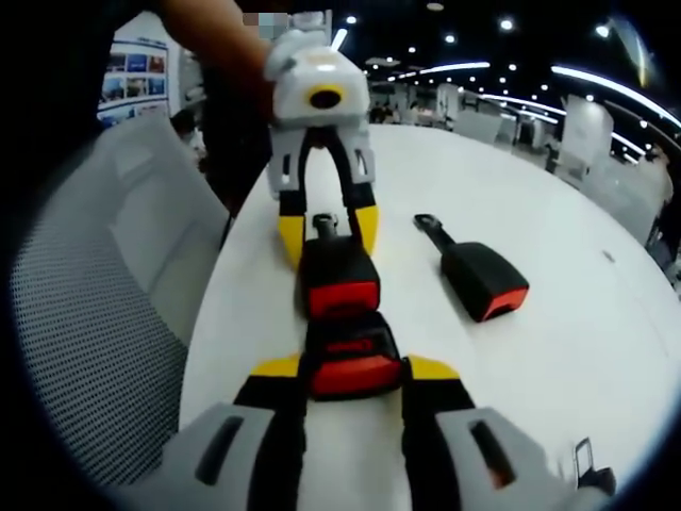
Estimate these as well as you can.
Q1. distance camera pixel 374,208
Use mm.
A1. Roughly 190 millimetres from the viewpoint.

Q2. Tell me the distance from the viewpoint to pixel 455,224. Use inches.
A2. About 10.1 inches from the camera.

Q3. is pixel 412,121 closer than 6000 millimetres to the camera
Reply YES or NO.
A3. YES.

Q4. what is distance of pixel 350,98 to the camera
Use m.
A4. 0.129 metres or so.

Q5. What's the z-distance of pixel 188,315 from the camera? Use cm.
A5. I'd estimate 15.7 centimetres.

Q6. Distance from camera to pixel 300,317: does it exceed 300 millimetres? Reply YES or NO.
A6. NO.

